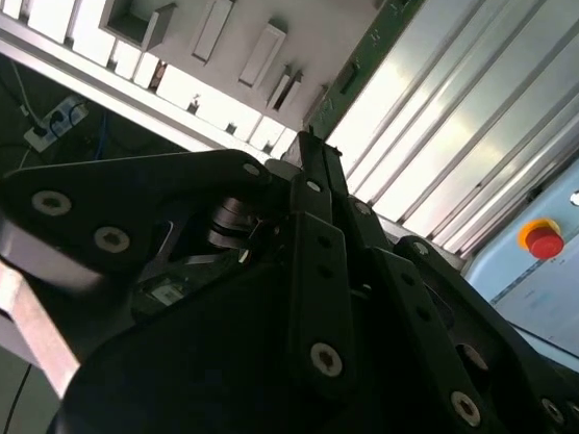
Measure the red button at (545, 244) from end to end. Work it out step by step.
Actual span ≈ 3.0 cm
Endpoints: (532, 231), (556, 255)
Span in the image = √((556 − 532)² + (255 − 231)²) = 34 px
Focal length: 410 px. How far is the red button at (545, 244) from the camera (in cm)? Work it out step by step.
Distance from the camera = focal length × actual span ÷ span in the image = 410 × 3.0 ÷ 34 = 36.2 cm
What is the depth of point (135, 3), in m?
0.332
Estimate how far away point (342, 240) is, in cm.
10.0
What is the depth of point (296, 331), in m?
0.068
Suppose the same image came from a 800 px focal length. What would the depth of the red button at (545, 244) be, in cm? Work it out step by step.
Distance from the camera = focal length × actual span ÷ span in the image = 800 × 3.0 ÷ 34 = 70.6 cm
